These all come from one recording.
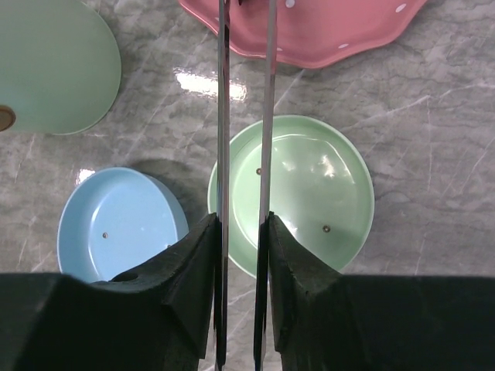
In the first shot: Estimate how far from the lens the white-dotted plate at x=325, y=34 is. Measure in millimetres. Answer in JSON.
{"estimate_mm": 208}
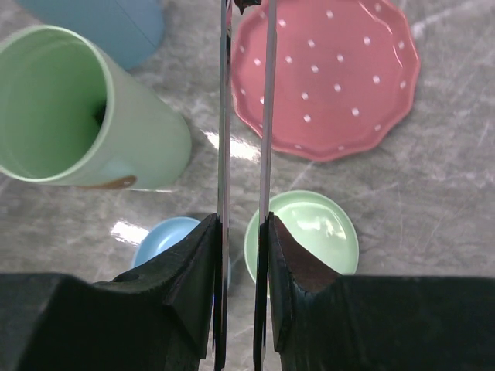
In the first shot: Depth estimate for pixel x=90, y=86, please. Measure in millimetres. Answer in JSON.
{"estimate_mm": 205}
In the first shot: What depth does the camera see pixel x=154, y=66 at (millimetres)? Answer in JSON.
{"estimate_mm": 231}
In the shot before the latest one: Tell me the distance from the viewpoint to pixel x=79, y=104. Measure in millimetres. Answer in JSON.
{"estimate_mm": 205}
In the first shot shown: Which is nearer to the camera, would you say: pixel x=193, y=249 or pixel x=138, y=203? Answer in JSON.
{"estimate": "pixel x=193, y=249"}
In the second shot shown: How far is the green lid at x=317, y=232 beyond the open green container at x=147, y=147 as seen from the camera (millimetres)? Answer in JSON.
{"estimate_mm": 61}
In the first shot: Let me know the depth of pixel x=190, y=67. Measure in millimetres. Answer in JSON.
{"estimate_mm": 229}
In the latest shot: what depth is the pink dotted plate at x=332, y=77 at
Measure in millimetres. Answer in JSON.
{"estimate_mm": 325}
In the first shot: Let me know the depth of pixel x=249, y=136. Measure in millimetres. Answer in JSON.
{"estimate_mm": 215}
